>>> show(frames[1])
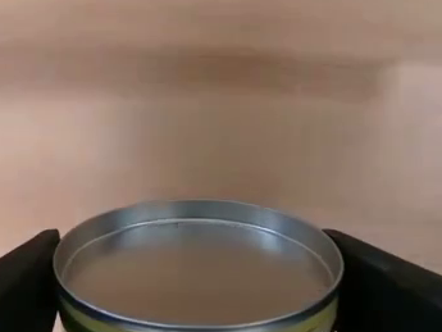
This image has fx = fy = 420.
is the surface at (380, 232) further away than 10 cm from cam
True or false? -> True
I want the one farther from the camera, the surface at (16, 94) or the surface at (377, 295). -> The surface at (16, 94)
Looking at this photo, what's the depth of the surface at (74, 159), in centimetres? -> Roughly 16.4 cm
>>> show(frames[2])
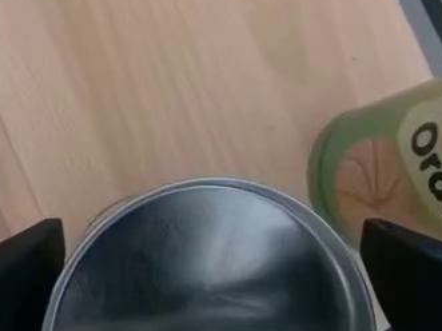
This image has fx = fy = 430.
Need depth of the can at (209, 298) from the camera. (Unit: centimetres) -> Roughly 9.0 cm
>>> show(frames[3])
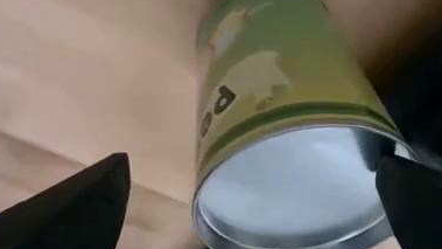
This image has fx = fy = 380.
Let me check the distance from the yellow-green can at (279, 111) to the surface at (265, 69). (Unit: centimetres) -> Roughly 2.0 cm
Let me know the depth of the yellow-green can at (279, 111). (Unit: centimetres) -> Roughly 9.7 cm
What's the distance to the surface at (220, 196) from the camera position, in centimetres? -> Roughly 11.4 cm
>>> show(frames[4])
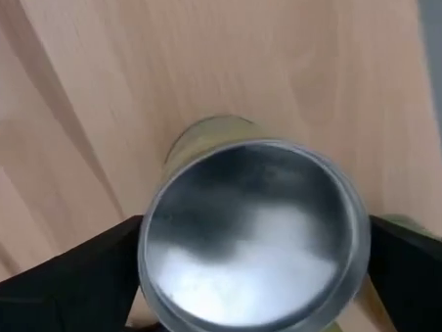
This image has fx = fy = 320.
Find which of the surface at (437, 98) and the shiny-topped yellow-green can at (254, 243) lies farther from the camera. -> The surface at (437, 98)
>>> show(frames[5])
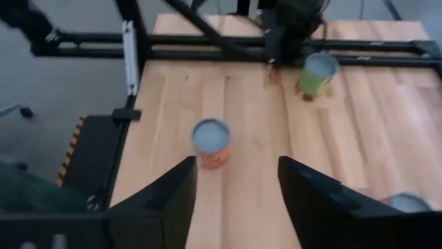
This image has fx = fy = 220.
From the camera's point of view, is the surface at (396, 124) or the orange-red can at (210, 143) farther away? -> The surface at (396, 124)
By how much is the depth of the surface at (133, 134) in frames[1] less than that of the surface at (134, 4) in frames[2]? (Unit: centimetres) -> 2.8 cm
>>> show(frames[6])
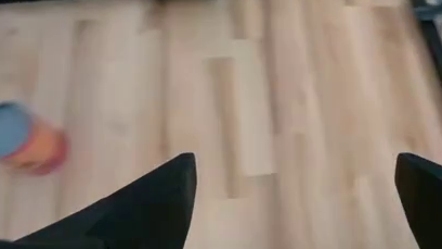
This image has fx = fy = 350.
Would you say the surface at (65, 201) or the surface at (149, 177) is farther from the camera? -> The surface at (65, 201)
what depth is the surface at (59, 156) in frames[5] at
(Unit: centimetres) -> Roughly 133.0 cm
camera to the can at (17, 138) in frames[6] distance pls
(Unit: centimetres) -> Roughly 40.7 cm
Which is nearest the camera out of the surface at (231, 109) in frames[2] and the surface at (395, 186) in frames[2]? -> The surface at (395, 186) in frames[2]
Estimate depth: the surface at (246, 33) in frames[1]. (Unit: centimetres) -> Roughly 15.1 cm
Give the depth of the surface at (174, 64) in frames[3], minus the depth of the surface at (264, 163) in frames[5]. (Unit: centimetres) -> -24.2 cm
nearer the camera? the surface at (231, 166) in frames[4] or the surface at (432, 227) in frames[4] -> The surface at (231, 166) in frames[4]
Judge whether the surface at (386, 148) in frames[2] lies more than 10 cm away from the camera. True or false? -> True
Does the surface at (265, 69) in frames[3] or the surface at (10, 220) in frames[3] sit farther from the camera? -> The surface at (265, 69) in frames[3]
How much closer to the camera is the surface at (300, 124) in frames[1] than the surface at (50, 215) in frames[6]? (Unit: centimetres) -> 29.9 cm
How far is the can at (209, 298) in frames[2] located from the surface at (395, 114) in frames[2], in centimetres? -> Roughly 10.3 cm
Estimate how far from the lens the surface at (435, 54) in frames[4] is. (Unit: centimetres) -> Roughly 120.3 cm
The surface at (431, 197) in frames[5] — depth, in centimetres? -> Roughly 40.8 cm
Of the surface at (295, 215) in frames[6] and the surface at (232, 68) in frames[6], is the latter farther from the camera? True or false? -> True
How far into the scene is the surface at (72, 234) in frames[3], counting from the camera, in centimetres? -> Roughly 7.5 cm
